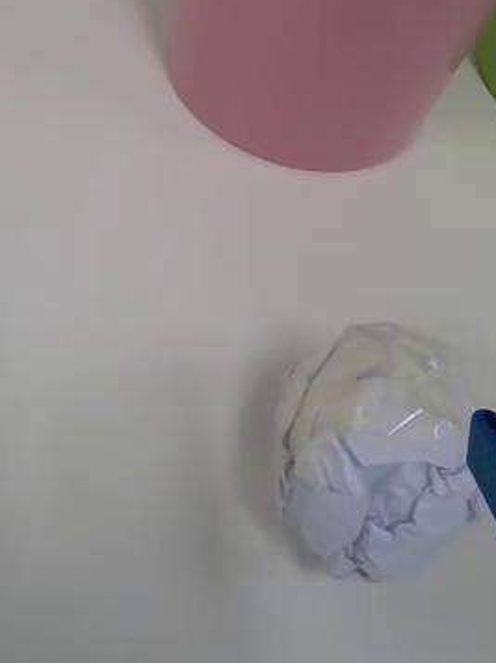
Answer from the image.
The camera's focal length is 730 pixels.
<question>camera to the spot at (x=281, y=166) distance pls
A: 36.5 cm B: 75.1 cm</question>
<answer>A</answer>
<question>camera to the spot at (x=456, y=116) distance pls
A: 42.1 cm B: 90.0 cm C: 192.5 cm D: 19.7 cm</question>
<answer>A</answer>
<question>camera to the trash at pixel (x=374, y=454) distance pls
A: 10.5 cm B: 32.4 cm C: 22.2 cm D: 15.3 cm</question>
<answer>C</answer>
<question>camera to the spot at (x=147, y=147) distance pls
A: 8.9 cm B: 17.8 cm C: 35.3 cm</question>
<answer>C</answer>
